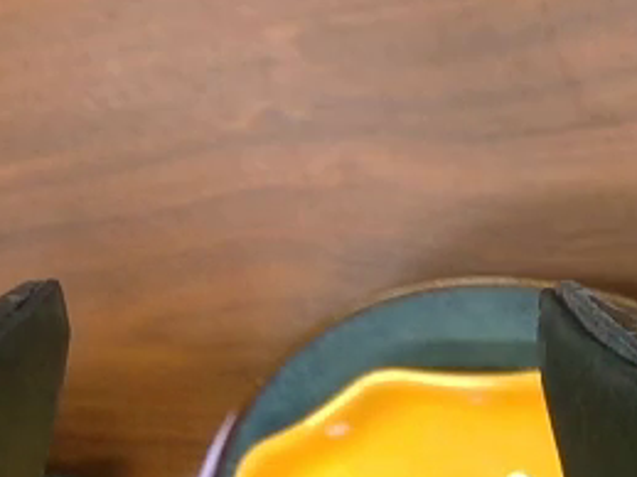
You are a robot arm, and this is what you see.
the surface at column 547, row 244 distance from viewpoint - 30.6cm
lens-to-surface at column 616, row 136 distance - 29.4cm
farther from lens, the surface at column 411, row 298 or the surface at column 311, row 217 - the surface at column 311, row 217
